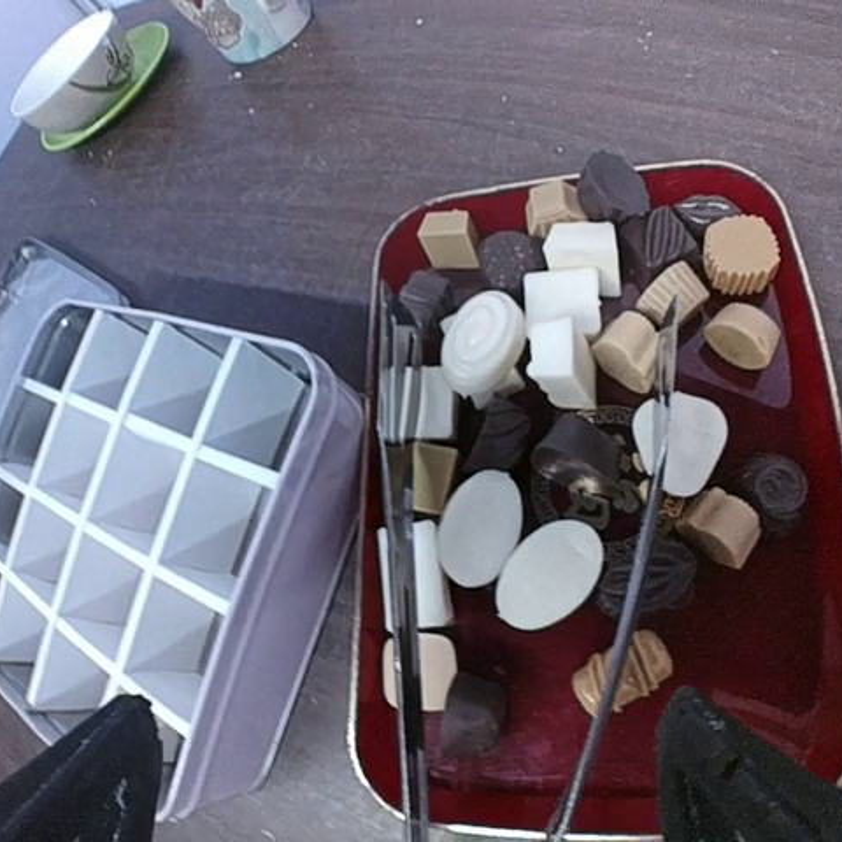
The lateral shift required before the jaws line up with the chocolate seen at (x=770, y=483) is twelve centimetres to the right.
The lateral shift required before the jaws line up with the tray seen at (x=116, y=597) is twelve centimetres to the left.
The lateral shift required before the jaws line up with the patterned mug seen at (x=249, y=30) is ten centimetres to the left.
Viewed through the wrist-mounted camera, the patterned mug seen at (x=249, y=30) is displaced vertically from the gripper's boresight by nineteen centimetres up.
The distance from the camera to the patterned mug seen at (x=249, y=30) is thirty-four centimetres.
